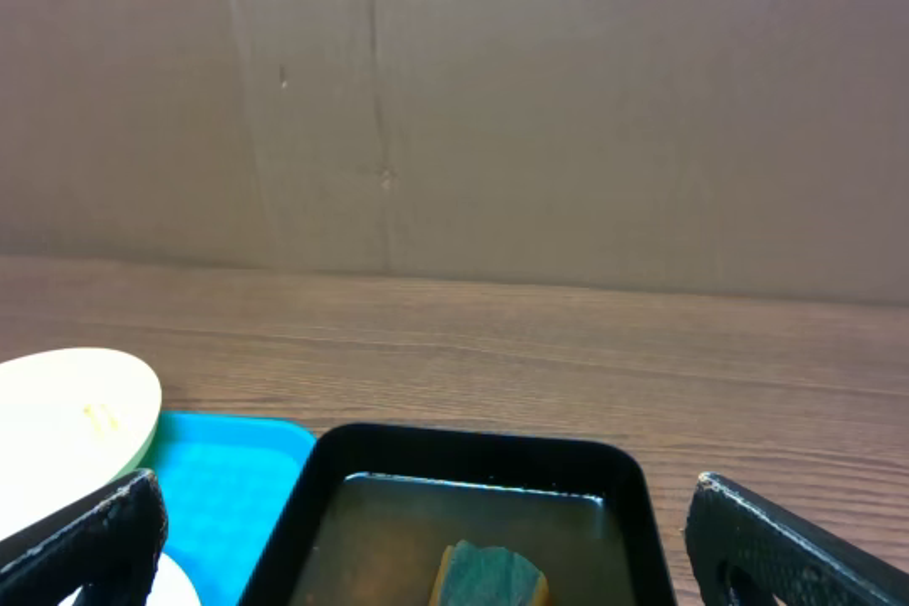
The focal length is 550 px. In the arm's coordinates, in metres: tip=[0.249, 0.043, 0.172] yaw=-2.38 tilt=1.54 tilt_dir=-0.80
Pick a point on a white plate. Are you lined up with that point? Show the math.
White plate: at (26, 435)
Where the gripper would land, going straight down: below the picture
Error right in the picture ≈ -0.288 m
Error up in the picture ≈ 0.229 m
Picture right, in the arm's axes = (cos(yaw), sin(yaw)) = (cos(-2.38), sin(-2.38)) = (-0.724, -0.690)
Picture up, in the arm's axes = (-sin(yaw), cos(yaw)) = (0.690, -0.724)
Move = error right · picture right + error up · picture up = -0.288 · (-0.724, -0.690) + 0.229 · (0.690, -0.724) = (0.367, 0.033) m
New position = tip + move = (0.249, 0.043) + (0.367, 0.033) = (0.616, 0.076) m
Length of the move = √(0.367² + 0.033²) = 0.368 m
Lined up (within 0.02 m)? 0.368 ≥ 0.02, so no
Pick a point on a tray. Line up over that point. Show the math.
Tray: at (406, 489)
Where the gripper would land, going straight down: below the picture
Error right in the picture ≈ -0.016 m
Error up in the picture ≈ 0.181 m
Picture right, in the arm's axes = (cos(yaw), sin(yaw)) = (cos(-2.38), sin(-2.38)) = (-0.724, -0.690)
Picture up, in the arm's axes = (-sin(yaw), cos(yaw)) = (0.690, -0.724)
Move = error right · picture right + error up · picture up = -0.016 · (-0.724, -0.690) + 0.181 · (0.690, -0.724) = (0.136, -0.120) m
New position = tip + move = (0.249, 0.043) + (0.136, -0.120) = (0.385, -0.077) m
Length of the move = √(0.136² + (-0.120)²) = 0.181 m
Lined up to begin with (within 0.02 m)? 0.181 ≥ 0.02, so no
